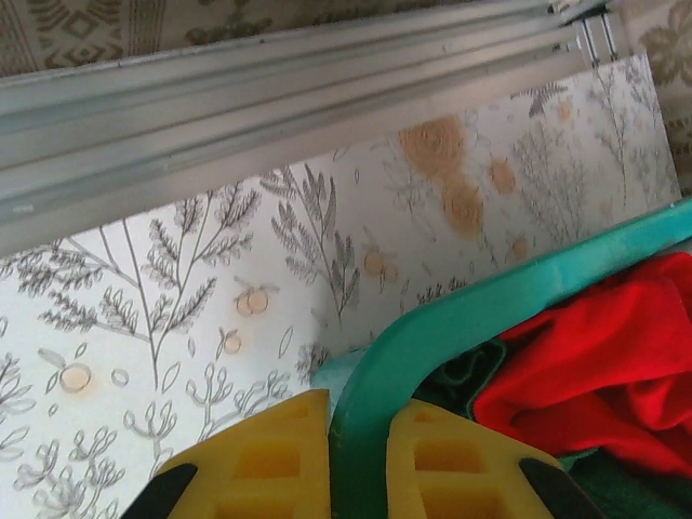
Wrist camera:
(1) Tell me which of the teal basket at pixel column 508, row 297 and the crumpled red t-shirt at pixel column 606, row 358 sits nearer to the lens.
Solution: the teal basket
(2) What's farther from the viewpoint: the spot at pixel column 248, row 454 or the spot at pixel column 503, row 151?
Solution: the spot at pixel column 503, row 151
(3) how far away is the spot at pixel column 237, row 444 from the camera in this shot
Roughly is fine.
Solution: ~0.07 m
